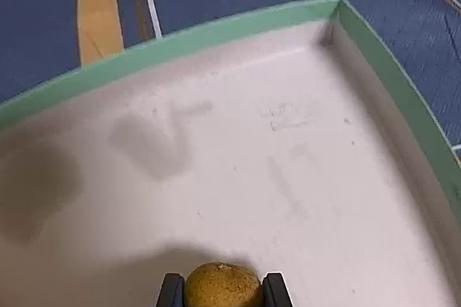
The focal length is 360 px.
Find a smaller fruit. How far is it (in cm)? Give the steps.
Location: (223, 297)
Edges: (184, 298), (261, 298)
Size in pixels = 261 − 184 = 77 px
Real size ≈ 2.5 cm
Depth = focal length × real size / size in pixels = 360 × 2.5 / 77 = 11.7 cm
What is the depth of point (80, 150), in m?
0.163
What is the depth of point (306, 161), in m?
0.151
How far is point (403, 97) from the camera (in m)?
0.134
